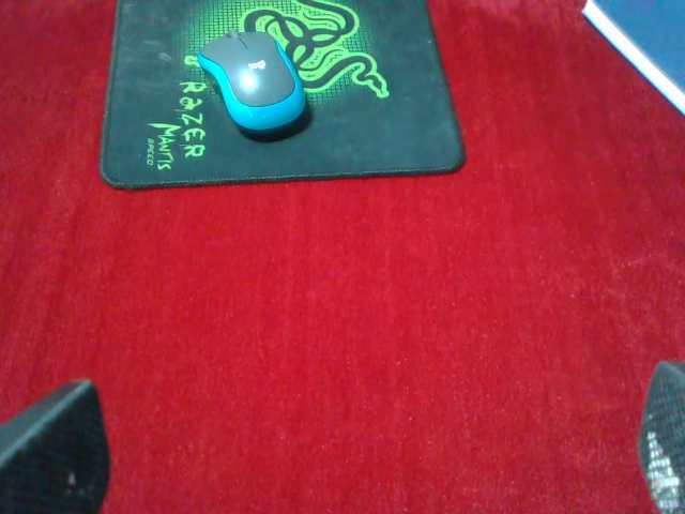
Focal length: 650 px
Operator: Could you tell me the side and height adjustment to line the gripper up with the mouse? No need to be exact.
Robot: left by 6 centimetres, then up by 2 centimetres
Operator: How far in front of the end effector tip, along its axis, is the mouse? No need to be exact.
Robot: 34 centimetres
